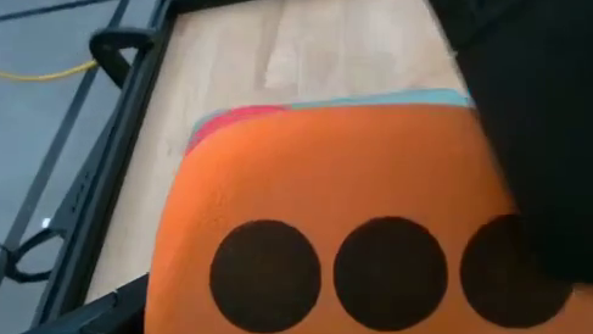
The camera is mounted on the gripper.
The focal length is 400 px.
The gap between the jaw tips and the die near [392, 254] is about five centimetres.
